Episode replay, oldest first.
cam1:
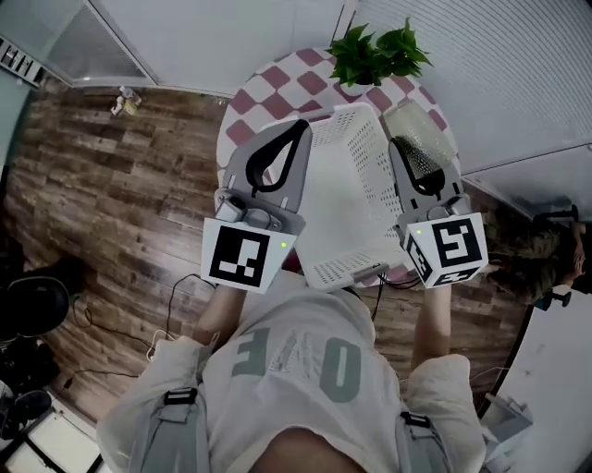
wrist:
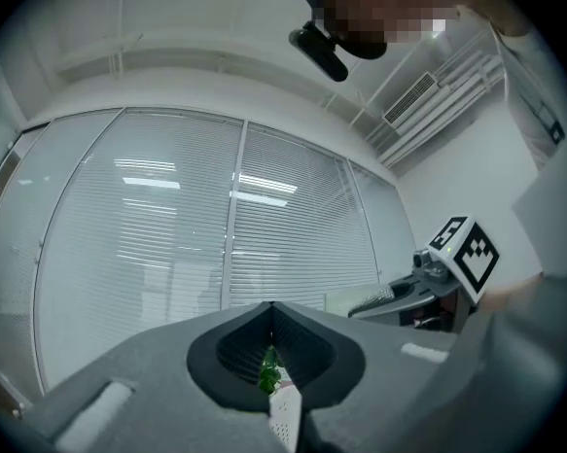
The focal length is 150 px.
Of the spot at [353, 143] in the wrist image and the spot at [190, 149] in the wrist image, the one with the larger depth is the spot at [353, 143] in the wrist image.
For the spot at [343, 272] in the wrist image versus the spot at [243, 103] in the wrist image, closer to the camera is the spot at [343, 272] in the wrist image.
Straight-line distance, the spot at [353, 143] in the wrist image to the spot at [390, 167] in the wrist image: 37 inches.
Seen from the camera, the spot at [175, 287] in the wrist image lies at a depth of 19 inches.
